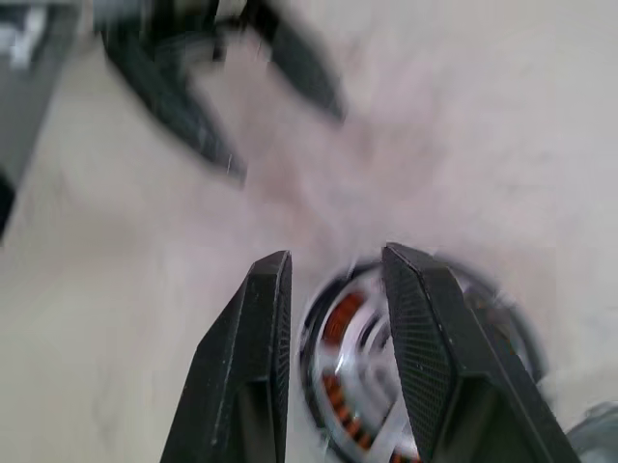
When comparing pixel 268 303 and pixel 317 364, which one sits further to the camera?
pixel 317 364

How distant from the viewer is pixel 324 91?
0.564ft

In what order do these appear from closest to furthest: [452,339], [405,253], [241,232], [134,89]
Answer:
[452,339] → [405,253] → [134,89] → [241,232]

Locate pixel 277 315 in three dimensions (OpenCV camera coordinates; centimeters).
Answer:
(-0.5, 1.5, 7.0)

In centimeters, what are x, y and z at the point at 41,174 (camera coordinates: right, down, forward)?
(-17.0, -3.7, 24.4)

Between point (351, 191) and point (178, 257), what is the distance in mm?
109

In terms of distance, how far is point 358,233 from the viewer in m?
0.221

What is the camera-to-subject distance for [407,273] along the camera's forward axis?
80mm

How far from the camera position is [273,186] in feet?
0.775

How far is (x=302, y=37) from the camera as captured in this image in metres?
0.184

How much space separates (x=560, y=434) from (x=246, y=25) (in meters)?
0.197

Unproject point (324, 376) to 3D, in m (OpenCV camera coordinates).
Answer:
(0.008, 0.060, 0.158)

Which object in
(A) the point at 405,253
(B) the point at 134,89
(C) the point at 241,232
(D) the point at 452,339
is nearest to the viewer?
(D) the point at 452,339

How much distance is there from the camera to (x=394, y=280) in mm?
89

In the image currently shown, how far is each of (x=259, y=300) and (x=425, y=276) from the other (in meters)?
0.032

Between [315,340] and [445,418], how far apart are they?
0.351 feet

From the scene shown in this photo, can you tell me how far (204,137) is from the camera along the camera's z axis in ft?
0.477

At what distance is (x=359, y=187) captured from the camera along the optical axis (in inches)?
9.36

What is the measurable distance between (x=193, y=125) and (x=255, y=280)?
0.089 m

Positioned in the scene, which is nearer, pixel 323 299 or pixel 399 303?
pixel 399 303

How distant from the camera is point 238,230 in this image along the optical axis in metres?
0.222

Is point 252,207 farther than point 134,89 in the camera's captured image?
Yes

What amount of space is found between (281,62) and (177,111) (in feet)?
0.193
